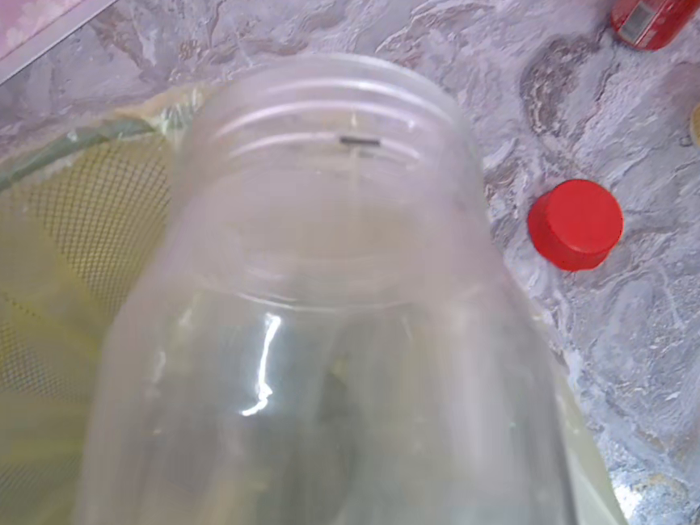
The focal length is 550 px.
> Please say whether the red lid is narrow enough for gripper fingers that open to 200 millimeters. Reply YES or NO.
YES
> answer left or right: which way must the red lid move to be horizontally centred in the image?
left
